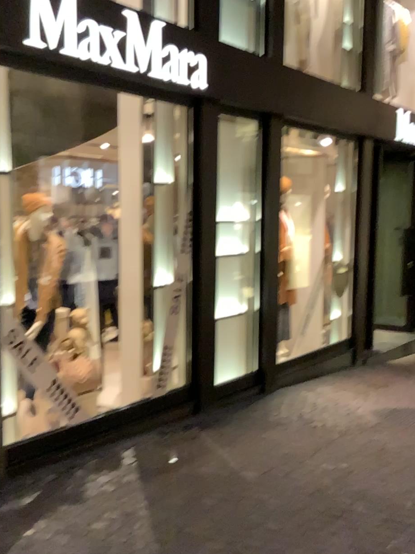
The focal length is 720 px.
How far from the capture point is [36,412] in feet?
14.6

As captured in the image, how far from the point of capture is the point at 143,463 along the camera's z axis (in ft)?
14.5

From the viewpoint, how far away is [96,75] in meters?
4.46

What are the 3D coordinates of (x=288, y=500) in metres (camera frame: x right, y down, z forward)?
(0.44, 1.22, 3.89)

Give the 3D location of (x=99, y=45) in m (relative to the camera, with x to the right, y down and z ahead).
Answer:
(-0.66, -1.42, 4.45)

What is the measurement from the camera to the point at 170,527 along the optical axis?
3.48 metres

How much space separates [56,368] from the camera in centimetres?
456

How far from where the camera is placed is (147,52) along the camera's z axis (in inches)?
190

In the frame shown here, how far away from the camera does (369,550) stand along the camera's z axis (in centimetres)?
329

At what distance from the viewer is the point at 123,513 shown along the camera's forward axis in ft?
11.9

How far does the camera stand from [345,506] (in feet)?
12.5

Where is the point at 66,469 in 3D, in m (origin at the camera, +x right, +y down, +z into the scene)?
(-0.83, 1.13, 4.23)
